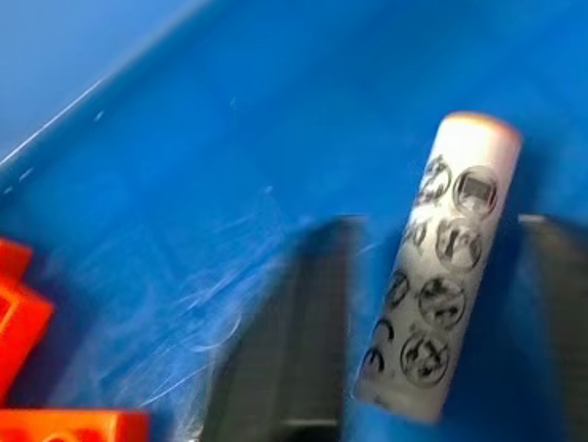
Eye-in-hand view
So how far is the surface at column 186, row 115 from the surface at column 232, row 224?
Just about 31 mm.

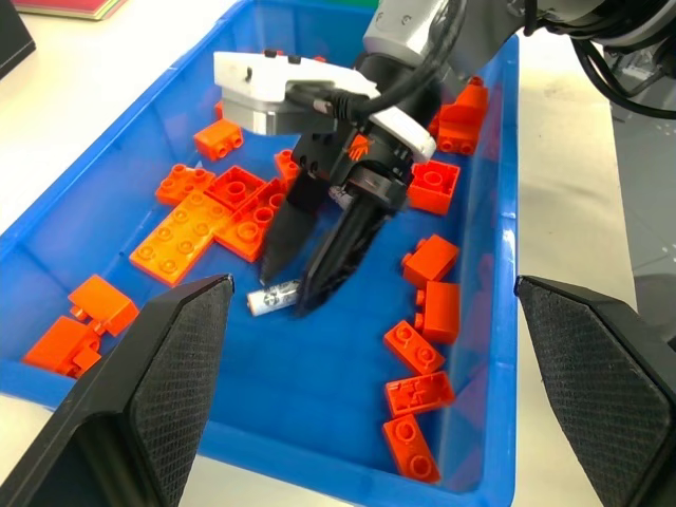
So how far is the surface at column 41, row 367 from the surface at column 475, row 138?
Just about 298 mm.

